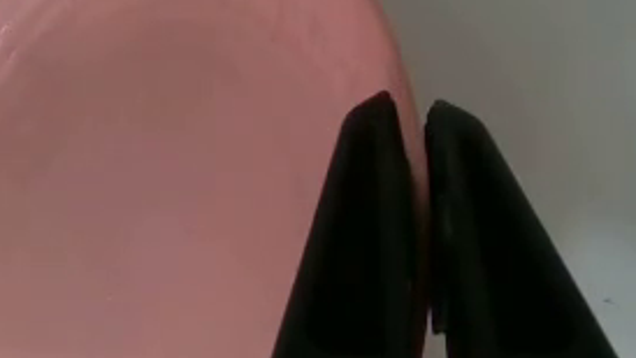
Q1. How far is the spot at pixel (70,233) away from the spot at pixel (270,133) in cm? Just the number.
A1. 5.9

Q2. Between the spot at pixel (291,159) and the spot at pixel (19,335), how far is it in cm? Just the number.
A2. 8.1

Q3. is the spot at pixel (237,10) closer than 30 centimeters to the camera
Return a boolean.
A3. true

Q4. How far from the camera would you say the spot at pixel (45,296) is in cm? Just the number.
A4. 17.7

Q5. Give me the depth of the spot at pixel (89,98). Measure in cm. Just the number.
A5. 17.8

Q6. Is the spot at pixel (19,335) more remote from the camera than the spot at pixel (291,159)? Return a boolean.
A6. true

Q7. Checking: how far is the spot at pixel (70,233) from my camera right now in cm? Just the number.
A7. 17.7

